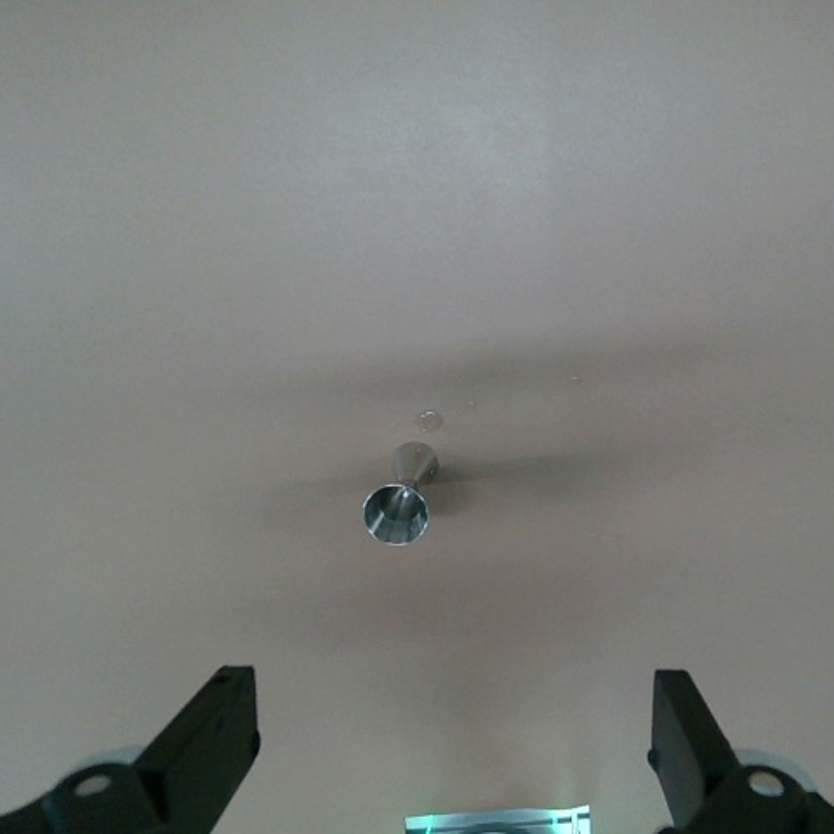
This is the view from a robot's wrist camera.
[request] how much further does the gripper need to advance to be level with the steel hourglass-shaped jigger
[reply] 36.6 cm
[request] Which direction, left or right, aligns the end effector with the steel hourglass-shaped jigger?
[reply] left
